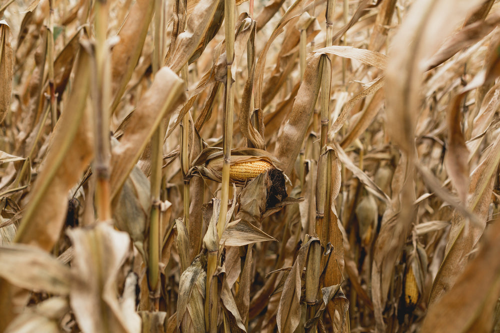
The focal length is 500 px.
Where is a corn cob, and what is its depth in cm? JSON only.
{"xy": [248, 169], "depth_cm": 118.0}
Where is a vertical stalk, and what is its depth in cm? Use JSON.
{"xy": [185, 152], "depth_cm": 117.1}
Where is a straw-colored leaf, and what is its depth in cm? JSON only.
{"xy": [60, 167], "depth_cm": 79.5}
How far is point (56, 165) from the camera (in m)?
0.794
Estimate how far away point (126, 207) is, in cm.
91.0
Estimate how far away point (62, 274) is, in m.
0.775
